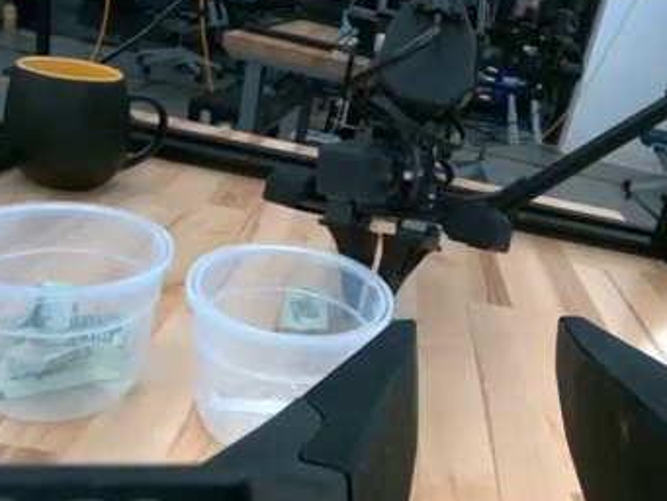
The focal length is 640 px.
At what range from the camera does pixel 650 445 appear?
0.066 m

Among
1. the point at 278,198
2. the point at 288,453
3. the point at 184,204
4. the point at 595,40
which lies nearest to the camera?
the point at 288,453

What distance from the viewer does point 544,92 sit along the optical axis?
126.09 inches

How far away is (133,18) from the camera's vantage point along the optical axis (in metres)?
3.773

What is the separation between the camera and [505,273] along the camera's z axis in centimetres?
61.1

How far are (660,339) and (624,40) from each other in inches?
117.64

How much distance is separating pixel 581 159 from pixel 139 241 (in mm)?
518

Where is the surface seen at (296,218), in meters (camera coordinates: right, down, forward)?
(-0.035, -0.033, 0.656)

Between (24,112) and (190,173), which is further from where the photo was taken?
(190,173)

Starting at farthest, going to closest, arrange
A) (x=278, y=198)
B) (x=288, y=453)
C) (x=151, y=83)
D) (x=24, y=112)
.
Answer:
(x=151, y=83)
(x=24, y=112)
(x=278, y=198)
(x=288, y=453)

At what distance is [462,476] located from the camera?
1.115ft

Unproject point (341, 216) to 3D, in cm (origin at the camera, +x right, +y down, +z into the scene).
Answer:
(0.7, -2.4, 45.6)

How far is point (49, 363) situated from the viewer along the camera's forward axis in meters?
0.322

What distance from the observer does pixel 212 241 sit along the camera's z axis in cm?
56.9

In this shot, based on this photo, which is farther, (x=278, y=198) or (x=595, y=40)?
(x=595, y=40)

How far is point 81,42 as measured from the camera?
3.868m

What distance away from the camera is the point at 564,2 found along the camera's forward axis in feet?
10.363

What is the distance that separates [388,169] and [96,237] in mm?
172

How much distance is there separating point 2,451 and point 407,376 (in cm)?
28.9

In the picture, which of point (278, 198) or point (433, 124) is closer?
point (433, 124)

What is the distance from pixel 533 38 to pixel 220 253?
3160 mm

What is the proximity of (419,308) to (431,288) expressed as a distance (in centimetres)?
4.4

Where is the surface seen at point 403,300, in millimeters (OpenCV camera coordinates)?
(60, 41, 524)
